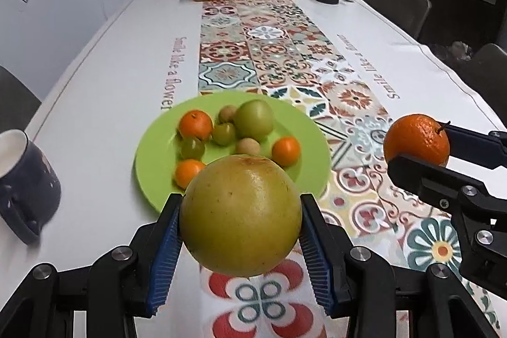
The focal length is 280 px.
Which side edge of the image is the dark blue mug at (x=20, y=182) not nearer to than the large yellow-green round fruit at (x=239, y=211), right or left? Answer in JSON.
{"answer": "right"}

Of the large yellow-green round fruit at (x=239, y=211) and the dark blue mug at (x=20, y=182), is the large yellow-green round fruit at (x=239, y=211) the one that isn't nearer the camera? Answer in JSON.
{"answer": "no"}

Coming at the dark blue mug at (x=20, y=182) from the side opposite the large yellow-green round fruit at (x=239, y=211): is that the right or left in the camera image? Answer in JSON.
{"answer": "left"}

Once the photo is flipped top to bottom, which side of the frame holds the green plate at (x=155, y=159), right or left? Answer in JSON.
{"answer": "left"}

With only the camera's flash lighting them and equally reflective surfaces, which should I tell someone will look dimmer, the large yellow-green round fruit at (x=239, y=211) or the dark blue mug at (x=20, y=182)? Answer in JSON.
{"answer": "the dark blue mug"}

